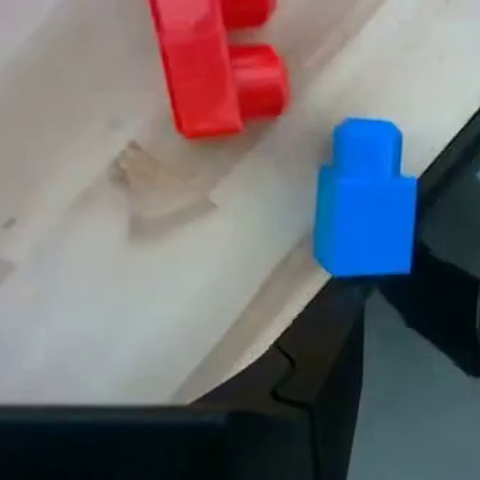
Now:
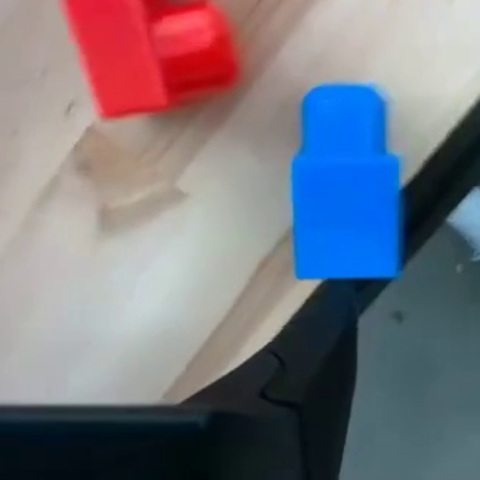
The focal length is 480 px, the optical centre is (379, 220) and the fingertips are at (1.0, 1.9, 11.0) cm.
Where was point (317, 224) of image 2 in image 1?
[345, 232]
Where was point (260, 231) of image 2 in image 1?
[277, 239]
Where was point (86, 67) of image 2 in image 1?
[169, 91]
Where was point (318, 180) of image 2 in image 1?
[349, 196]
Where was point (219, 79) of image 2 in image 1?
[275, 109]
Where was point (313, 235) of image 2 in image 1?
[341, 240]
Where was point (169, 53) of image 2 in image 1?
[246, 86]
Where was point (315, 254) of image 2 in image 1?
[341, 255]
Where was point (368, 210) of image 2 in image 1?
[386, 221]
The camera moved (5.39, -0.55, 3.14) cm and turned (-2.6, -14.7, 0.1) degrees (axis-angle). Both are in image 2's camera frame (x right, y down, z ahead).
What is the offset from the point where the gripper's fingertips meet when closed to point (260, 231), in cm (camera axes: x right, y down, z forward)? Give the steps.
Match in image 1: (277, 239)
Lens distortion: small
With the camera's turn undone = (277, 239) rotated by (2.6, 14.7, -0.1) degrees = (402, 217)
Parallax in x = 402 - 260 = 142 px
Pixels from centre = 402 - 379 = 23 px
Depth = (focal length * move right - pixels from centre * move ahead) / parallax = (480 * 5.39 - 23 * 3.14) / 142 = (2587.2 - 72.22) / 142 = 2514.98 / 142 = 17.7 cm
Right of the camera = (x - centre x) * depth / focal length = (260 - 379) * 17.7 / 480 = -4.4 cm
Down from the camera = (y - centre y) * depth / focal length = (231 - 220) * 17.7 / 480 = 0.4 cm
Offset = (right, down, depth) - fingertips = (-4.4, 0.4, 17.7) - (1.0, 1.9, 11.0) = (-5.4, -1.5, 6.7) cm
Is that point where the fingertips would close? no
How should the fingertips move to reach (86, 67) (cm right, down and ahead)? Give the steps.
Match in image 1: (169, 91)
Lens distortion: small
With the camera's turn undone = (169, 91) rotated by (2.6, 14.7, -0.1) degrees = (302, 78)
Parallax in x = 302 - 86 = 216 px
Pixels from centre = 302 - 379 = -77 px
Depth = (focal length * move right - pixels from centre * move ahead) / parallax = (480 * 5.39 - (-77) * 3.14) / 216 = (2587.2 - (-241.78)) / 216 = 2828.98 / 216 = 13.1 cm
Right of the camera = (x - centre x) * depth / focal length = (86 - 379) * 13.1 / 480 = -8.0 cm
Down from the camera = (y - centre y) * depth / focal length = (67 - 220) * 13.1 / 480 = -4.2 cm
Offset = (right, down, depth) - fingertips = (-8.0, -4.2, 13.1) - (1.0, 1.9, 11.0) = (-9.0, -6.1, 2.1) cm
Is that point where the fingertips would close? no
